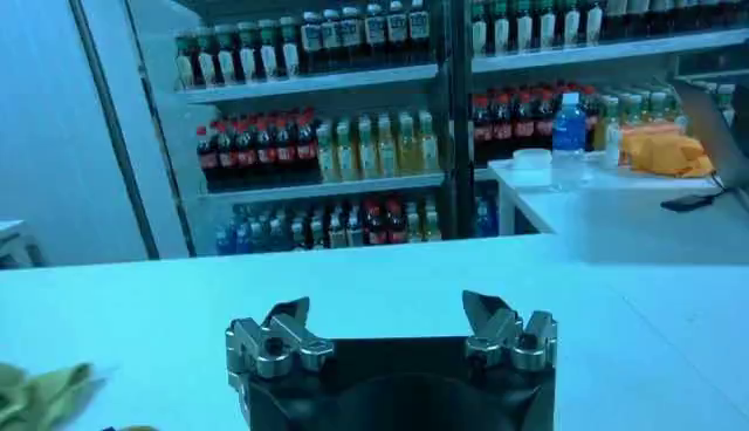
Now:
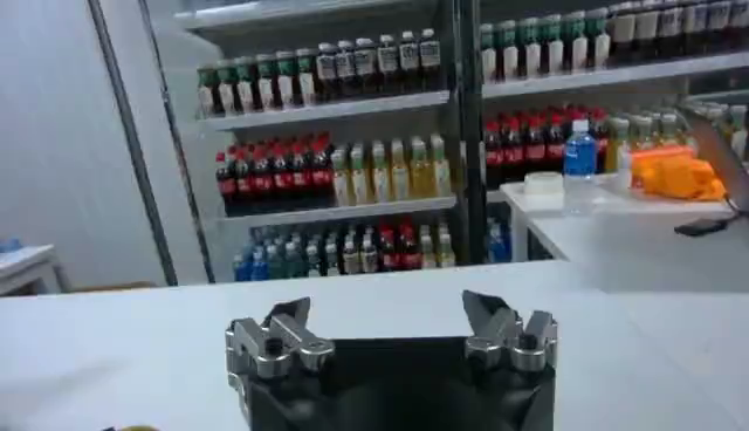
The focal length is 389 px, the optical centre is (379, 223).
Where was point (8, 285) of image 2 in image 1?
out of view
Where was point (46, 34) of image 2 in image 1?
out of view
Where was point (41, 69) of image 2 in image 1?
out of view
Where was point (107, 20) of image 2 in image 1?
out of view
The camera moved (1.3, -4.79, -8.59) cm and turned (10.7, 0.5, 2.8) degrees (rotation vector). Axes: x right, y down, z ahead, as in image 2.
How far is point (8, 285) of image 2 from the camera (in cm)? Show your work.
In image 1: out of view, so can't triangulate
Depth by eye ≈ 100.8 cm
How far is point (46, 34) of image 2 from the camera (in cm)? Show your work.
In image 1: out of view, so can't triangulate
Depth by eye ≈ 185.7 cm
